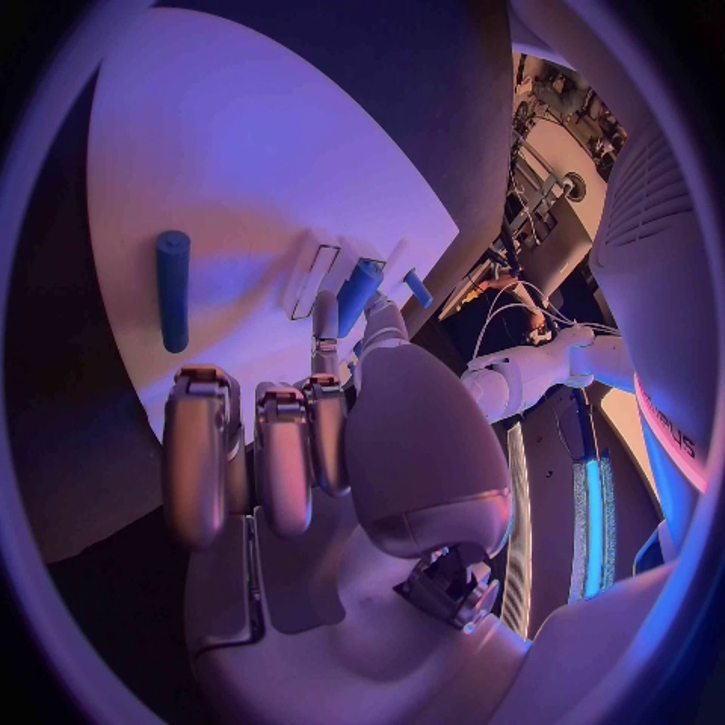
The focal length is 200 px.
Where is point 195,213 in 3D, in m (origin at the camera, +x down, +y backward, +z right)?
(-0.050, -0.060, -0.068)

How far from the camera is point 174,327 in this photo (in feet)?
0.236

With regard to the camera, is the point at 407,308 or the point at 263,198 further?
the point at 407,308

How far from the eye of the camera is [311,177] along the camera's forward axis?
0.287 feet

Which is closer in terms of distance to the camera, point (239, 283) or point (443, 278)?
point (239, 283)

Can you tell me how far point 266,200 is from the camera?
81mm

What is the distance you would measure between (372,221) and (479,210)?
282mm

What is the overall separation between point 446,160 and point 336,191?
4.74 inches

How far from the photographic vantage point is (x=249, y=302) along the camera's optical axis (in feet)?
0.394

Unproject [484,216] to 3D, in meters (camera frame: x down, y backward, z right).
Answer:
(-0.234, -0.322, 0.256)

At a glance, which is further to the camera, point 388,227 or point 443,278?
point 443,278

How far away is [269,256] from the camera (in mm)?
106

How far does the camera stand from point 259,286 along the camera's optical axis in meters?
0.116

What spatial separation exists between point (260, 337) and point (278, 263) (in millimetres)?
58

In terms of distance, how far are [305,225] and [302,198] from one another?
0.052 ft

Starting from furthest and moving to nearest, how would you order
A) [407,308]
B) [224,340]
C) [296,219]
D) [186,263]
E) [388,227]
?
[407,308], [388,227], [224,340], [296,219], [186,263]

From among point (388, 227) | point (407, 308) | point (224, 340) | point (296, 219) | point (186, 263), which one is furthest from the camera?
point (407, 308)

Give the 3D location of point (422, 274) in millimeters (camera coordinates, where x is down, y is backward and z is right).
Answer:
(-113, -305, 105)

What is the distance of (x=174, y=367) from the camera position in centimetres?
10.2

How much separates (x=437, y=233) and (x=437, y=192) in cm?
7.1

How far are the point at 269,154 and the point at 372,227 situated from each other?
9.8cm

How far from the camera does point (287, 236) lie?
0.105 metres

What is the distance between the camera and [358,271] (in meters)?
0.140
